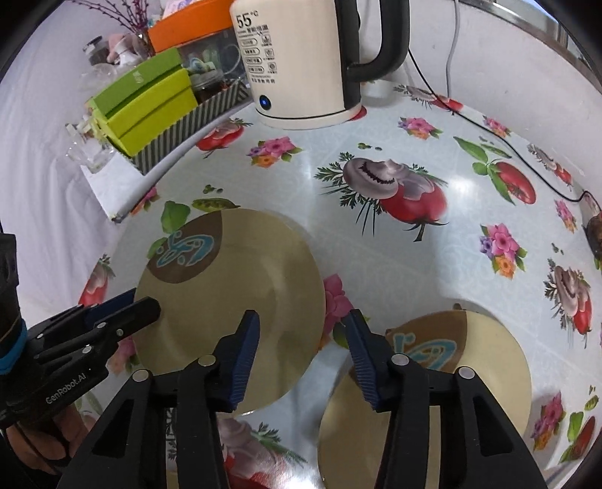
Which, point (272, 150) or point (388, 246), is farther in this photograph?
point (272, 150)

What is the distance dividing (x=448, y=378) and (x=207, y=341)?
0.141 meters

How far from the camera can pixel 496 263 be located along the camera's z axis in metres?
0.140

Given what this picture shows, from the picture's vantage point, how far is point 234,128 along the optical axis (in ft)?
0.890

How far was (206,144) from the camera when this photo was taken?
0.261 meters

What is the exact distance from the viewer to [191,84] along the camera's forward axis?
0.267m

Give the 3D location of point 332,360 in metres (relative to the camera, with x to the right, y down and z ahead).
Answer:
(0.019, 0.064, 0.133)

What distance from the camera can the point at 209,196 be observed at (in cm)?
21.3

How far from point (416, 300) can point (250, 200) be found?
159 mm

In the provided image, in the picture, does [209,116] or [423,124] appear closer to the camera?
[423,124]

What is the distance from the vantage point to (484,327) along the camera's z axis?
0.351ft

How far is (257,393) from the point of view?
4.58 inches

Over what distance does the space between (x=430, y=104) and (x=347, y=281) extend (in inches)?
12.50

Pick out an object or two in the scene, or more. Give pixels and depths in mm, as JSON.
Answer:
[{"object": "striped tray", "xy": [183, 127], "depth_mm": 274}, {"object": "white electric kettle", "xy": [301, 60], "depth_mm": 169}]

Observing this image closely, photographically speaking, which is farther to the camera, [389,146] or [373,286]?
[389,146]

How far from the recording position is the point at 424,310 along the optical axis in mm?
136

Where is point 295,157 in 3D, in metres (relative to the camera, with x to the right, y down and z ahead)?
(-0.005, -0.100, 0.220)

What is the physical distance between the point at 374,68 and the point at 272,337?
0.837 ft
